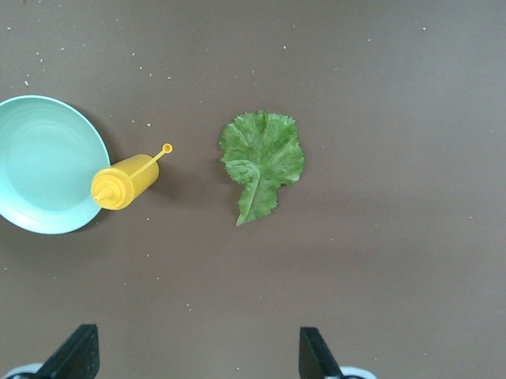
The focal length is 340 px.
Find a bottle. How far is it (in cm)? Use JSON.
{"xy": [127, 181], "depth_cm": 36.9}
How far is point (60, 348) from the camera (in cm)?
12.6
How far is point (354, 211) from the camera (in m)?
0.524
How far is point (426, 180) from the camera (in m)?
0.510
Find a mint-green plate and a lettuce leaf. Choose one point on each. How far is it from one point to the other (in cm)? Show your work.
Mint-green plate: pixel (31, 165), depth ~ 50.5 cm
Lettuce leaf: pixel (261, 161), depth ~ 49.3 cm
Offset in the image plane ~ 34.0 cm
Depth offset = 50.5 - 49.3 = 1.2 cm
Total distance = sqrt(offset in the image plane**2 + depth offset**2) = sqrt(34.0**2 + 1.2**2) = 34.0 cm
